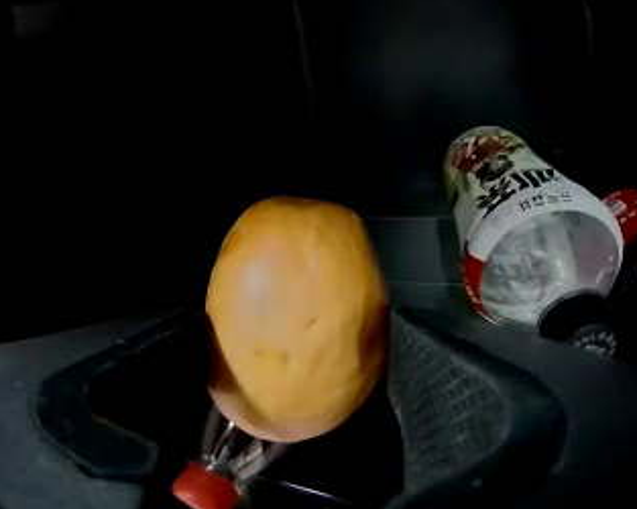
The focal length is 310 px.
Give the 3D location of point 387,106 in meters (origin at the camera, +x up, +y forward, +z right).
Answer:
(0.145, 0.286, 0.073)

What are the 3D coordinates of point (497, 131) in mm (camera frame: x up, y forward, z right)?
(95, 231, 155)

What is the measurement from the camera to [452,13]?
0.707 ft

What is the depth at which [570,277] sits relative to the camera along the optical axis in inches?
4.87

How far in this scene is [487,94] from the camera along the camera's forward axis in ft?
0.81

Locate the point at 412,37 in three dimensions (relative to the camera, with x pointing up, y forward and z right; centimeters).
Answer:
(19.8, 24.0, 9.5)

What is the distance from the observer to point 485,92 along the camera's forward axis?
24.8 cm

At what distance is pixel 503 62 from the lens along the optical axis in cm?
22.7

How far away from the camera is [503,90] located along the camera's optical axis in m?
0.24

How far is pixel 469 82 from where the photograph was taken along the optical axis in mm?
248

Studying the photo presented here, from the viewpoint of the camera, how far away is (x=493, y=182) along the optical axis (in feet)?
0.56

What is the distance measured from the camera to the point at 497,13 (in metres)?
0.20
